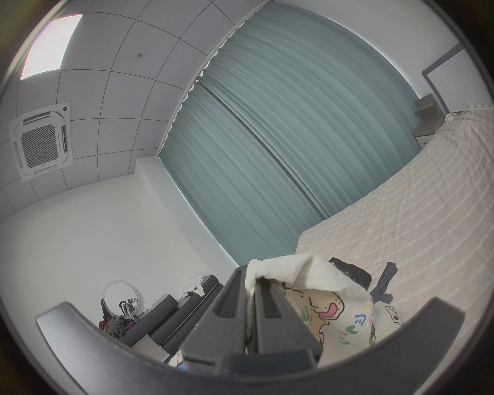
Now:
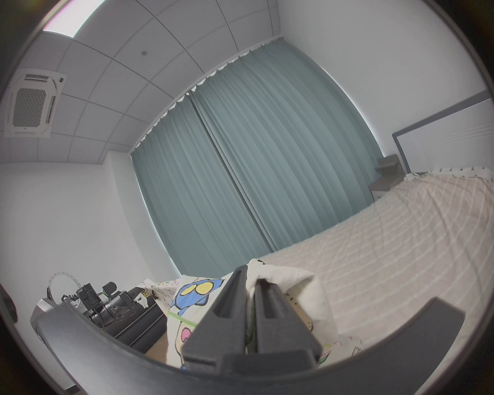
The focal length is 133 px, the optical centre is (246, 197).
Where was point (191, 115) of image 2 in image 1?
[208, 99]
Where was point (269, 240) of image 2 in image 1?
[319, 207]
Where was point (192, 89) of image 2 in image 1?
[200, 75]
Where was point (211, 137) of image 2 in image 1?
[235, 114]
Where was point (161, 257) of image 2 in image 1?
[211, 245]
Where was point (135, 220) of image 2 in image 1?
[179, 215]
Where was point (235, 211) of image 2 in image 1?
[278, 183]
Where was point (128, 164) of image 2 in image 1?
[159, 166]
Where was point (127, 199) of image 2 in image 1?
[167, 197]
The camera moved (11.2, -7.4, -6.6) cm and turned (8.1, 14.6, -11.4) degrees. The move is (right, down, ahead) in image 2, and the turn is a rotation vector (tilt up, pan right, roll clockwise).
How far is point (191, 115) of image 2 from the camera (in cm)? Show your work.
Same point in image 1: (208, 99)
Lens distortion: too large to triangulate
Depth ≈ 163.6 cm
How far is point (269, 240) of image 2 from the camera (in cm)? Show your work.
Same point in image 1: (319, 207)
Lens distortion: too large to triangulate
Depth ≈ 150.2 cm
